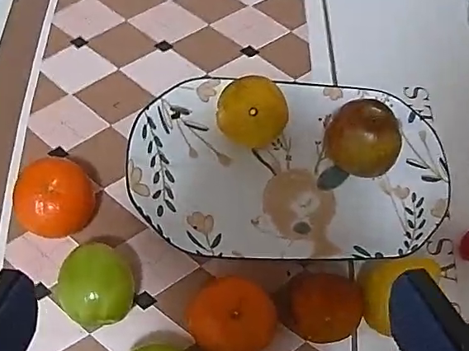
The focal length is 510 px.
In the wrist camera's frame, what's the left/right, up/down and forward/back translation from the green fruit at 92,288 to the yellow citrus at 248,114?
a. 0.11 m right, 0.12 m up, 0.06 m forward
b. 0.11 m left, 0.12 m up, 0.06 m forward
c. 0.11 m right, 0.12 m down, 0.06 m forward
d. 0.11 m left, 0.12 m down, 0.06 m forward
a
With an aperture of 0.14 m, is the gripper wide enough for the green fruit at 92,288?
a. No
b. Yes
b
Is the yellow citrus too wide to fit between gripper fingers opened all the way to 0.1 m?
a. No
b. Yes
a
